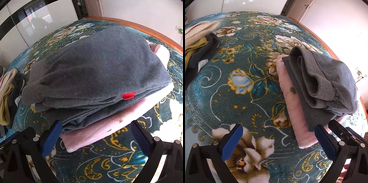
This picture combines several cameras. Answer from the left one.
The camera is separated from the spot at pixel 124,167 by 0.12m.
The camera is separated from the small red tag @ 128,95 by 0.11m.
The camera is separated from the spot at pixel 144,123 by 0.16m.
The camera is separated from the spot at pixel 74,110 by 0.13m.
